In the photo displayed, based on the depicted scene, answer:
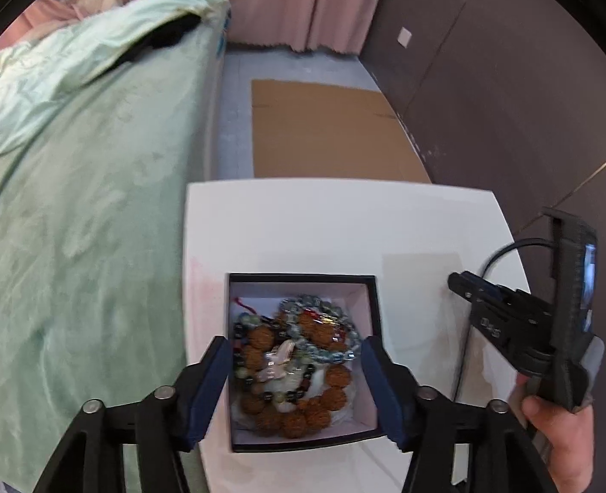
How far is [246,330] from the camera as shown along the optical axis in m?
0.18

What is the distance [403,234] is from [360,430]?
200mm

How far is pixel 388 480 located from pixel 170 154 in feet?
1.38

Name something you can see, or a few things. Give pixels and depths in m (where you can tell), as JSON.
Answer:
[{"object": "black-rimmed open box", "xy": [371, 312], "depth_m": 0.177}, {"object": "dark wall", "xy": [527, 102]}, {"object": "white table", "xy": [335, 227], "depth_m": 0.260}, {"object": "flat cardboard sheet", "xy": [326, 128], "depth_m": 0.975}, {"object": "pale green cover", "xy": [77, 230], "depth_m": 0.209}]

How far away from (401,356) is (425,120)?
3.394 feet

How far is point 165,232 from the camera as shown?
232mm

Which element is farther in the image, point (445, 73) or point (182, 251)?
point (445, 73)

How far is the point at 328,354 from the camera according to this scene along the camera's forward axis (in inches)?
6.65

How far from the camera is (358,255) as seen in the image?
252mm

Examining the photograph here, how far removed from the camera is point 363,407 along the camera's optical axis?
0.532 feet

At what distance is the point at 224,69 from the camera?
109.2 centimetres

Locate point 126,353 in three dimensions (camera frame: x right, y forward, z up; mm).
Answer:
(-151, 175, -87)

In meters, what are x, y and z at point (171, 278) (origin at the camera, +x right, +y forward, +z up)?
(-0.118, 0.216, -0.027)

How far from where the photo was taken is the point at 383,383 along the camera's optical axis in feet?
0.27

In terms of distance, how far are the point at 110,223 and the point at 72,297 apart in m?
0.09

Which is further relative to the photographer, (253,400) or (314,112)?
(314,112)

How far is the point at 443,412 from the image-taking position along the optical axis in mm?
60

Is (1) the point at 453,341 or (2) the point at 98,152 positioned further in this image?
(2) the point at 98,152
